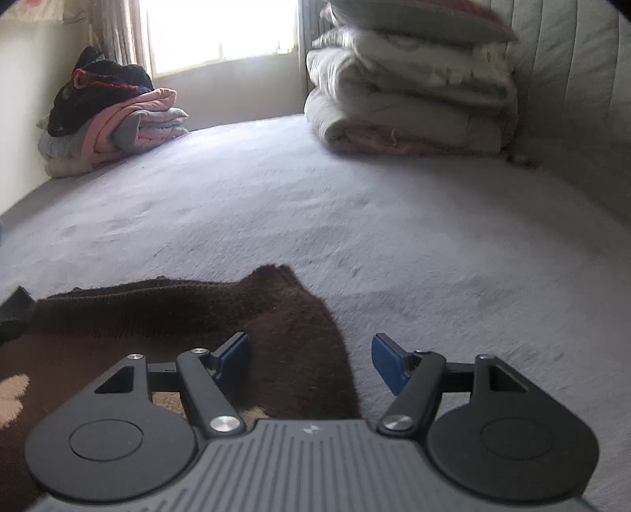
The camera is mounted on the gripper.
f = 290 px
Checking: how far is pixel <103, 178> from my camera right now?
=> 747 mm.
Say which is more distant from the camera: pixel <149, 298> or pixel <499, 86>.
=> Pixel <499, 86>.
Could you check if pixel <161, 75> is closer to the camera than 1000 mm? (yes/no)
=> No.
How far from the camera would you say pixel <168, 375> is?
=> 83 mm.
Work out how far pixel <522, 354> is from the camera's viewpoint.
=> 159 mm.
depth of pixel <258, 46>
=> 1976 mm.
